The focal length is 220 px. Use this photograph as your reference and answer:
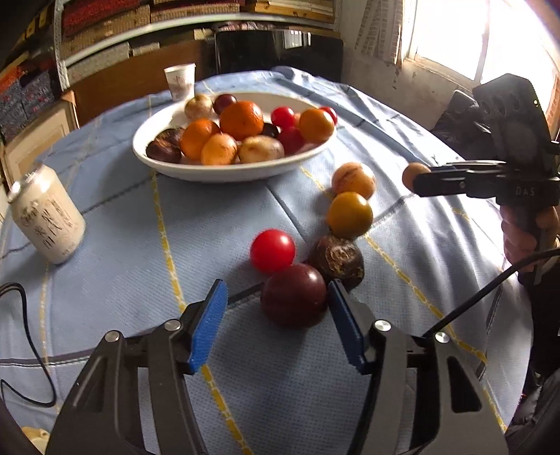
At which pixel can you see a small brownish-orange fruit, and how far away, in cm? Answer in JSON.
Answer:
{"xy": [412, 172], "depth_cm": 13.7}

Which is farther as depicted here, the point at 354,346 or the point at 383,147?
the point at 383,147

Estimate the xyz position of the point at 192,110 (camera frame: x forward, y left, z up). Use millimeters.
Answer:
(269, 127, 180)

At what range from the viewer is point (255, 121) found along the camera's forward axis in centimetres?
19.1

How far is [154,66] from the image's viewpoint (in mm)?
774

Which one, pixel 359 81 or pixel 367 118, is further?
pixel 359 81

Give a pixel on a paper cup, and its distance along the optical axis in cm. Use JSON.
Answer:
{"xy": [180, 82], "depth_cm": 35.4}

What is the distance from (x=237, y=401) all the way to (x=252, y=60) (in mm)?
1419

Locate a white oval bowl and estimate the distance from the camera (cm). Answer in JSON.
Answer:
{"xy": [182, 172], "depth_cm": 16.2}

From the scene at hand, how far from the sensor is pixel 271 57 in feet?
3.318

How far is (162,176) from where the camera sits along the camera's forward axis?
0.211 m

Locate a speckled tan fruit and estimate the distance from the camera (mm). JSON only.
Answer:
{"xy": [354, 179], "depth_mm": 183}

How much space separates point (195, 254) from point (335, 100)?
0.459 m

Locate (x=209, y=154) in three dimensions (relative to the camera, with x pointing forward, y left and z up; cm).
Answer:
(17.3, 5.9, 6.6)

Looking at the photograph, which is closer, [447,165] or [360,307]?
[360,307]

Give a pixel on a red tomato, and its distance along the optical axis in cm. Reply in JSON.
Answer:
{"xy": [272, 250], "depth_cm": 13.5}

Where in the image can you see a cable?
(27,336)

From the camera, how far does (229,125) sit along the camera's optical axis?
0.189 metres

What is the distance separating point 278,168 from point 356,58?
5.536 ft

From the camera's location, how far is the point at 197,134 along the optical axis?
0.185 m

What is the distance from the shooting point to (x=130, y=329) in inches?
4.44

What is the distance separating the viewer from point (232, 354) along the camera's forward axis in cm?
11.2

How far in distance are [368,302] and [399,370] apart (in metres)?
0.090
